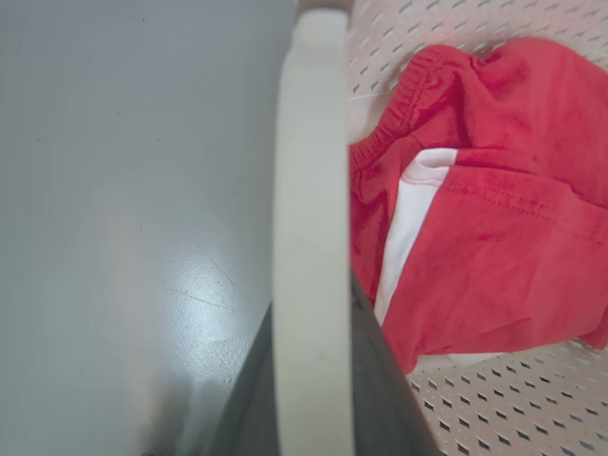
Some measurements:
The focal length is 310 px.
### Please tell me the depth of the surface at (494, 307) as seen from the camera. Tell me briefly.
Estimated at 15.8 centimeters.

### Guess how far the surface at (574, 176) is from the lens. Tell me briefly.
About 17.8 centimeters.

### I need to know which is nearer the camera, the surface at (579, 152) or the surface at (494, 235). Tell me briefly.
I'd say the surface at (494, 235).

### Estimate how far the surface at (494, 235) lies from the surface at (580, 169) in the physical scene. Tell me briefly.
They're about 9.0 centimeters apart.

